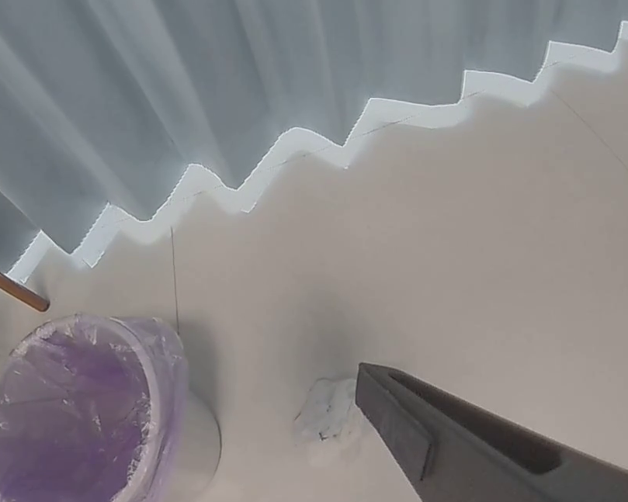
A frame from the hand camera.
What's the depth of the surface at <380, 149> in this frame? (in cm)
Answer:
~76.4 cm
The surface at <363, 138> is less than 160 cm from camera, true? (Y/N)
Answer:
Y
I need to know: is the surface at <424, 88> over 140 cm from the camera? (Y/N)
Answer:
N
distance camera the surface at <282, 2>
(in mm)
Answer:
~495 mm
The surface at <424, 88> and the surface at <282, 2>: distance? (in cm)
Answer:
~33.0 cm
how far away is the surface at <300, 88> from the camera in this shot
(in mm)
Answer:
~645 mm
